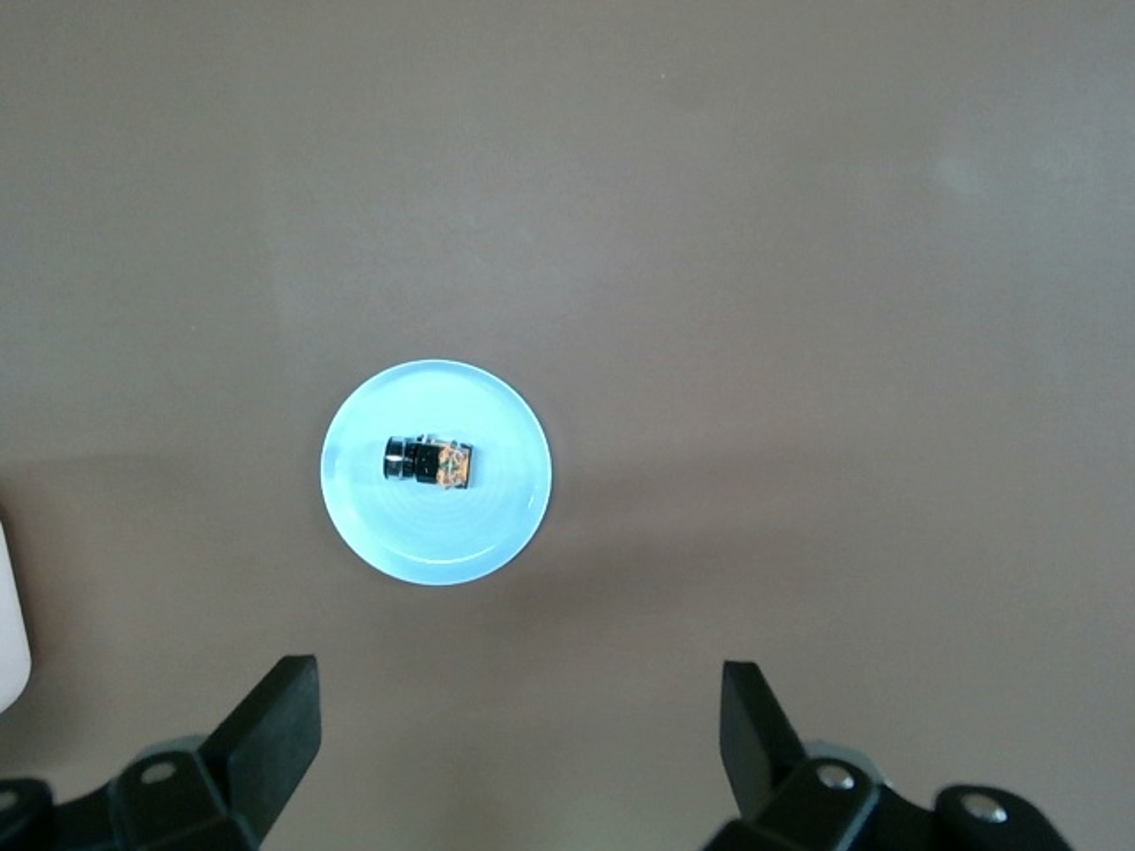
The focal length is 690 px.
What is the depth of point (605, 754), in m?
0.606
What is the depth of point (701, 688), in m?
0.603
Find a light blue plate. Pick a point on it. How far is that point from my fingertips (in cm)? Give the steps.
Where the fingertips would meet: pixel (526, 678), depth ~ 16.4 cm
Light blue plate: pixel (422, 532), depth ~ 57.0 cm
Ahead = object depth - fingertip depth = 57.0 - 16.4 = 40.6 cm
Right of the fingertips ~ -11.3 cm
Down from the fingertips ~ 2.7 cm
Straight-line distance = sqrt(ahead**2 + right**2 + down**2) = sqrt(40.6**2 + (-11.3)**2 + 2.7**2) = 42.2 cm
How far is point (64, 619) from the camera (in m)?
0.567
